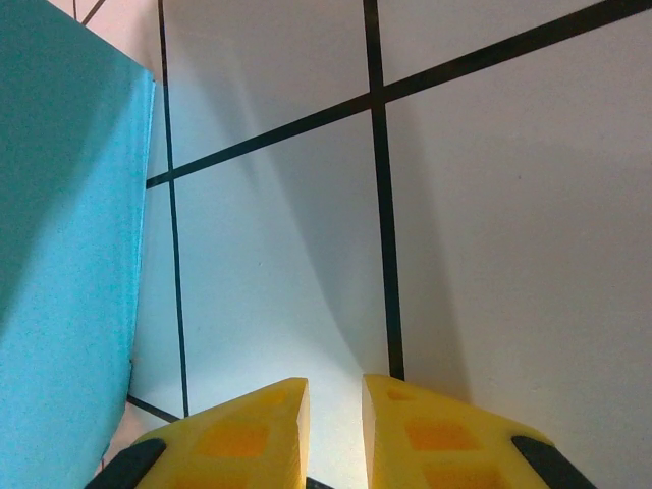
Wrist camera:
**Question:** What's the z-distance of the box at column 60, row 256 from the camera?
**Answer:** 14.7 cm.

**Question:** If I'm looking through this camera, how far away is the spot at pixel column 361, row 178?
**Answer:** 9.7 cm.

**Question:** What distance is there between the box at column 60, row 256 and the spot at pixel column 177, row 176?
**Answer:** 5.1 cm.

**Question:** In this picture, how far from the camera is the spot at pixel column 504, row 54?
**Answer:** 7.4 cm.

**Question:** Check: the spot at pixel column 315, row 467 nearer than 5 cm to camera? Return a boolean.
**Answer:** False

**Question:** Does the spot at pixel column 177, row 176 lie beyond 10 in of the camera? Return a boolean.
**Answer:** False

